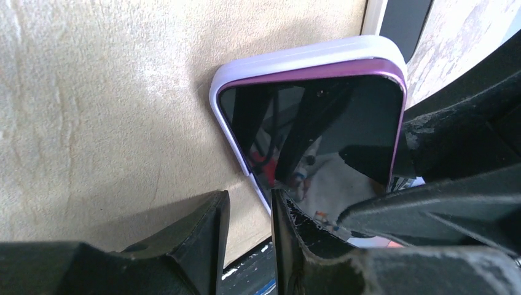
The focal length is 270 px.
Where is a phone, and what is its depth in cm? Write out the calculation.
Pixel: (308, 101)
Edge pixels: (233, 149), (401, 116)
Apparent size = sqrt((401 - 233)**2 + (149 - 116)**2) = 171 px
Actual size ~ 7.5 cm
Depth = focal length * actual size / apparent size = 270 * 7.5 / 171 = 11.8 cm
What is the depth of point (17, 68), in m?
0.07
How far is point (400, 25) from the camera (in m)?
0.18
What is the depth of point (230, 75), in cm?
10.3
